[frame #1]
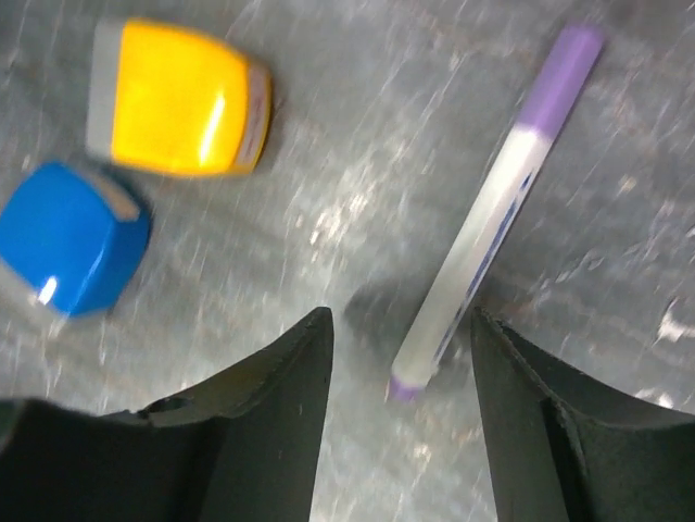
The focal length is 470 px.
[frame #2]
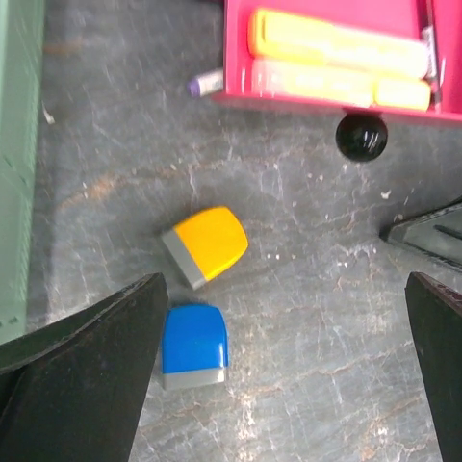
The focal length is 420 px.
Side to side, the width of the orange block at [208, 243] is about 2.1 inches.
